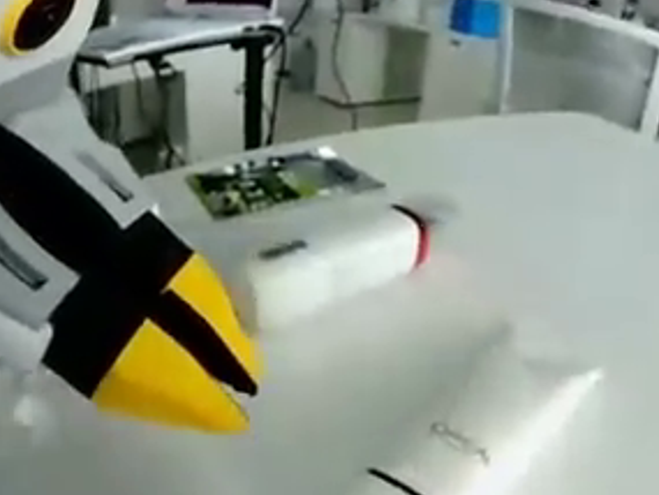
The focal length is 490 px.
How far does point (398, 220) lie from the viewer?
32.2 centimetres

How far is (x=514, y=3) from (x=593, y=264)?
93.2 centimetres

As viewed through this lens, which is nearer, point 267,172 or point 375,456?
point 375,456

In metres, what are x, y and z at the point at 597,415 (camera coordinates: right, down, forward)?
(0.140, 0.085, 0.217)

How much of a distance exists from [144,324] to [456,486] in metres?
0.120

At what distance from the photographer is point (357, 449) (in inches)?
7.94

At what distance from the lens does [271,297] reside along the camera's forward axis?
267 millimetres

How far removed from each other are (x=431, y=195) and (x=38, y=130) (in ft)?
1.191

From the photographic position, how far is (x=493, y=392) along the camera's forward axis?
220 mm

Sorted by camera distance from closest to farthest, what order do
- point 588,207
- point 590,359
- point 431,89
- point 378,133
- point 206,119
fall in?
point 590,359, point 588,207, point 378,133, point 206,119, point 431,89

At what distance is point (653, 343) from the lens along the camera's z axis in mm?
270

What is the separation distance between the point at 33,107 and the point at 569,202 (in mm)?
481

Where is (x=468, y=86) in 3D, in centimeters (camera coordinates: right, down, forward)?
(80.4, -99.7, 277.3)

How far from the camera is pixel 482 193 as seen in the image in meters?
0.467

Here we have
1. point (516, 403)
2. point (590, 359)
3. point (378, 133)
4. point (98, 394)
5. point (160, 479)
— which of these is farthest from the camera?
point (378, 133)

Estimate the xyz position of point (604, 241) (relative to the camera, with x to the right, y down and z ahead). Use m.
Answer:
(0.248, -0.012, 0.396)

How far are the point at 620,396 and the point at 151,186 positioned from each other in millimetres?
430

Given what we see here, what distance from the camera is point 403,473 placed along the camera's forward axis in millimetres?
165

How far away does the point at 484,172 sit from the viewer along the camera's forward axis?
521mm

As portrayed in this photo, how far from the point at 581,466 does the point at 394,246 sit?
17.4 centimetres

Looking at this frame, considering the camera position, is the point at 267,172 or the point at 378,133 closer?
the point at 267,172

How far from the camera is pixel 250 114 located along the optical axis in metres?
0.877

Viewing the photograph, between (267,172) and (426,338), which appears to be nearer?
(426,338)
